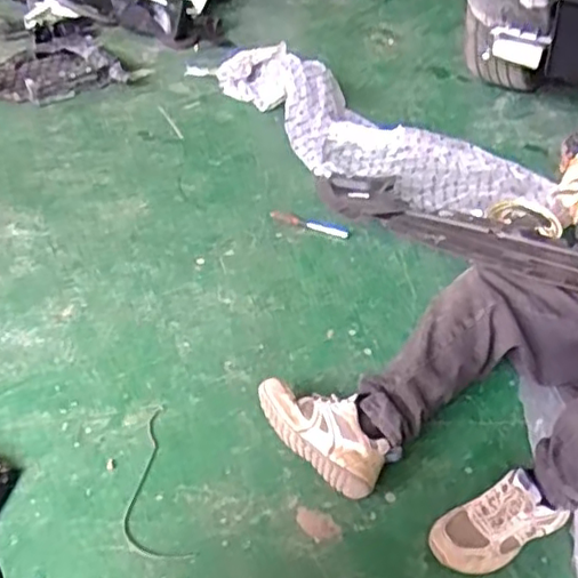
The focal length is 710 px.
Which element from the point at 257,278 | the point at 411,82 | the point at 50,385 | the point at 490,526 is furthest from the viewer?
the point at 411,82

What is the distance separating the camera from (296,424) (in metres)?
1.209

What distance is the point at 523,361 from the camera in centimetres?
133.8

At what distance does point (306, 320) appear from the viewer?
1.530 meters

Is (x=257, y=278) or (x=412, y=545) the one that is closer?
(x=412, y=545)

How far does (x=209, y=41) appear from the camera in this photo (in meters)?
2.498

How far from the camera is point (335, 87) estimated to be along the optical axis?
209.1 cm

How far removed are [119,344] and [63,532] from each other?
0.420 m

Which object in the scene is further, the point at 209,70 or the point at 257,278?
the point at 209,70

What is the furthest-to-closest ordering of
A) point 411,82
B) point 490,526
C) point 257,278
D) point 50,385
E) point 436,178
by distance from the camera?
point 411,82
point 436,178
point 257,278
point 50,385
point 490,526

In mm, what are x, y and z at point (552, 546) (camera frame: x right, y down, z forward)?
(432, 423, 1146)

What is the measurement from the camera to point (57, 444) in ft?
4.187

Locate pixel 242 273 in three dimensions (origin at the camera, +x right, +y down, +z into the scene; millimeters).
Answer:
(-105, -35, 1635)

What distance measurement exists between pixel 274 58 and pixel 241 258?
2.731ft

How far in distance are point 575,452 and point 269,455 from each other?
51.7cm

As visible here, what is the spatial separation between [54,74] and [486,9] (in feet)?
4.302

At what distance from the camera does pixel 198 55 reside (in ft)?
8.116

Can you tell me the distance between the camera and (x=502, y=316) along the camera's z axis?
1300 millimetres

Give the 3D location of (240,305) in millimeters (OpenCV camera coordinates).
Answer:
(-106, 37, 1568)

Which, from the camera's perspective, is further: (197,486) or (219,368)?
(219,368)

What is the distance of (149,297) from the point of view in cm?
156.9

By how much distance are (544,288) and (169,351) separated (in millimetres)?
732

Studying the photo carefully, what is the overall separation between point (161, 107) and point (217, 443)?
123.8 centimetres
